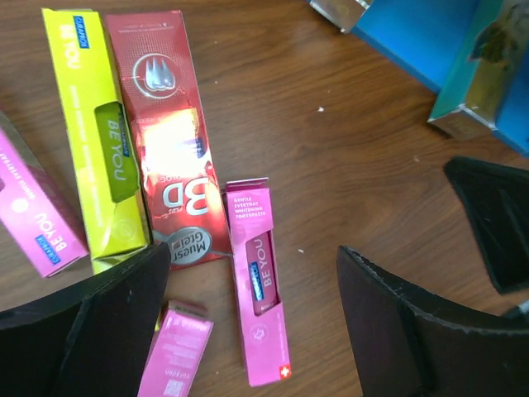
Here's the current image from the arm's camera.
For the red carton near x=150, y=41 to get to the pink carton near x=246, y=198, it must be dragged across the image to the right.
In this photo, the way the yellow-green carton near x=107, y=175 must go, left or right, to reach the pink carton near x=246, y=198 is right.
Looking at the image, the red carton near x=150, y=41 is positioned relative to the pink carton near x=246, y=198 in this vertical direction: up.
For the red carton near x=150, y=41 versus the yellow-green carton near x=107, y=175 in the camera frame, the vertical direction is up.
